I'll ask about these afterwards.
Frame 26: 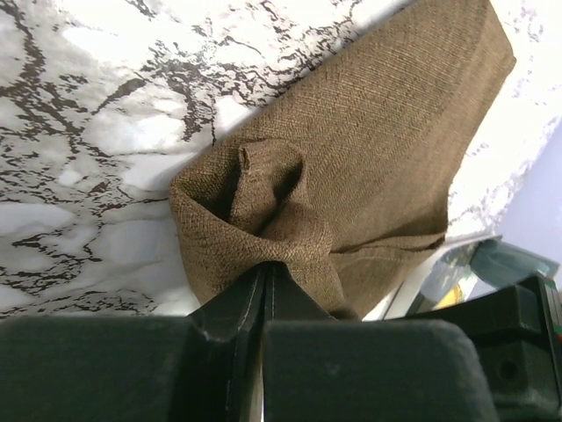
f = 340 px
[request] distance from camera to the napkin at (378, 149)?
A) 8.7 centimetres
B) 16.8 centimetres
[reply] B
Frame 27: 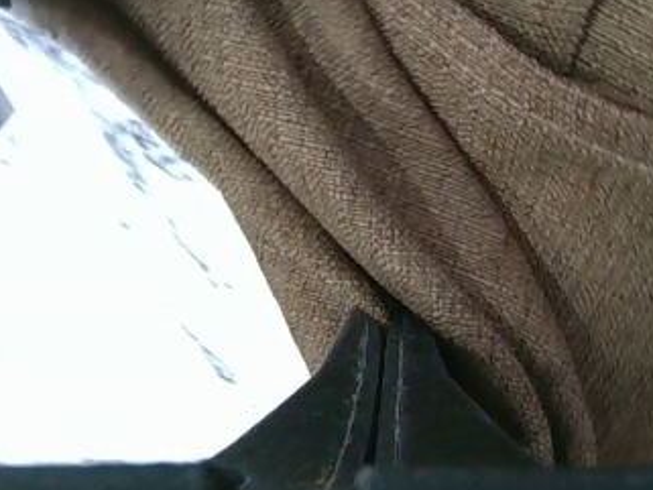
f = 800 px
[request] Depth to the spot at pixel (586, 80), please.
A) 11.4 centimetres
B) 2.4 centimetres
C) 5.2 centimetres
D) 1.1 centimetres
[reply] A
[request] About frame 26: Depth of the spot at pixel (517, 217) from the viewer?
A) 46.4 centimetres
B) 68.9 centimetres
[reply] B
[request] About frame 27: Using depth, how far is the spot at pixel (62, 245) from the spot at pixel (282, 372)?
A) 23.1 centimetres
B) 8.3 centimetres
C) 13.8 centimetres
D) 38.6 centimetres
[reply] B
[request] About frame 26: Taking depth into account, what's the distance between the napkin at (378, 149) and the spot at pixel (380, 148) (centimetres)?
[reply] 0.2 centimetres.
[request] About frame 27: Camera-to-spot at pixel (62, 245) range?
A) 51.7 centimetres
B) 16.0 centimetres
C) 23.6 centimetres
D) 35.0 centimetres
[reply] C
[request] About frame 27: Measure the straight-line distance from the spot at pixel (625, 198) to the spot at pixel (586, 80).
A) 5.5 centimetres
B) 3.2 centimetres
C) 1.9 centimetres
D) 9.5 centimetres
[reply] C
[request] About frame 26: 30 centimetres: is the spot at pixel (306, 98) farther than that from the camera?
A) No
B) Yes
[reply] A
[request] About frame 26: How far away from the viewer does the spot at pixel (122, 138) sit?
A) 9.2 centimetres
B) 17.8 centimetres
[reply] A
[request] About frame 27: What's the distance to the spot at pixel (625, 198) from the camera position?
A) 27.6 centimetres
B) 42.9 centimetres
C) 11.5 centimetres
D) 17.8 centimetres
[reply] C
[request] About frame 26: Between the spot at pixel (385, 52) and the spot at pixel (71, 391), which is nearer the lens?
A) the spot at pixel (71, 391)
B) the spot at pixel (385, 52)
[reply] A
